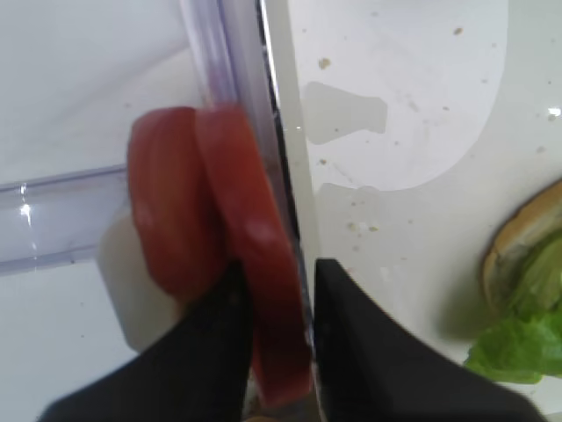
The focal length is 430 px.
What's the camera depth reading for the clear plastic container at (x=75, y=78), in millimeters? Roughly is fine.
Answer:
Roughly 142 mm.
